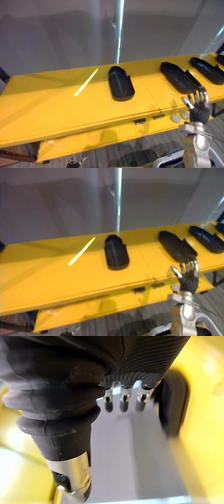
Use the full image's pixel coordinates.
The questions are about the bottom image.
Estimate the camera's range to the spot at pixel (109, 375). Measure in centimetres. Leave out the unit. 7.5
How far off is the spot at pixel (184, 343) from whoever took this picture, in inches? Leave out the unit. 2.8
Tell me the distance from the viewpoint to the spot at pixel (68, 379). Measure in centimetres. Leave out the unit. 5.0
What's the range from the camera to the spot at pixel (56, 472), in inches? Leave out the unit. 3.3
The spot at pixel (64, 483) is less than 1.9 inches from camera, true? no
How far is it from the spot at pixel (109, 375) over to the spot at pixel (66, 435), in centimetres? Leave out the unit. 5.0
